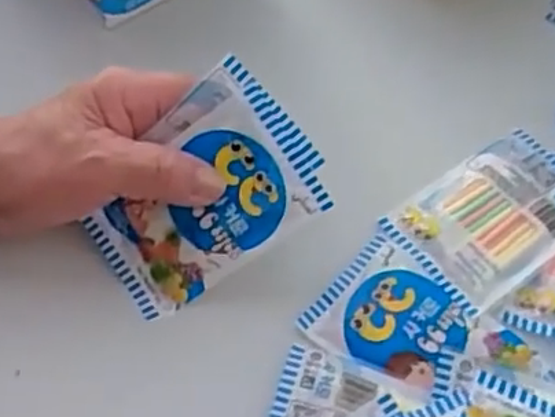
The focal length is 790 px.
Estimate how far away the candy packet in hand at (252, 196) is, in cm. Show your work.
Endpoints: (100, 253), (295, 121)
Physical span: about 10.6 cm
Span in pixels = sqrt((295 - 100)^2 + (253 - 121)^2) = 235 px
Distance = focal length * physical span / span in pixels = 790 * 10.6 / 235 = 35.6 cm
